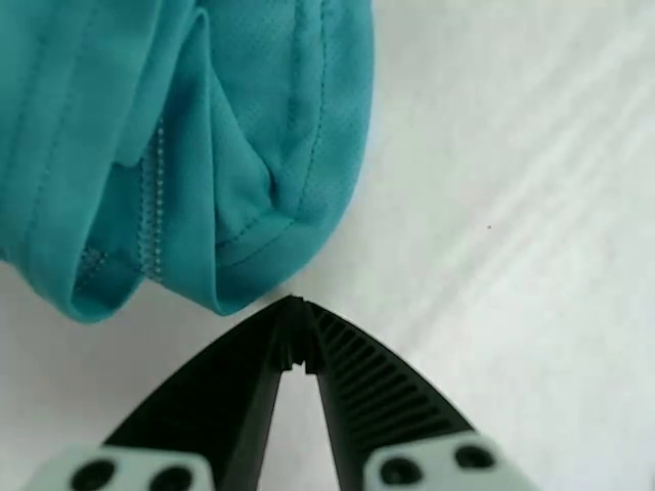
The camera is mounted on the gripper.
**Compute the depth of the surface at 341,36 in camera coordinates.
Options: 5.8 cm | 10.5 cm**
10.5 cm

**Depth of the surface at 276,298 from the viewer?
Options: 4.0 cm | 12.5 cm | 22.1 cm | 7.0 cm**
12.5 cm

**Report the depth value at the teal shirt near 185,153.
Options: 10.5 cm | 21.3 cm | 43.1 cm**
10.5 cm

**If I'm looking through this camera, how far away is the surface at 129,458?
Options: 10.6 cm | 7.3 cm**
7.3 cm

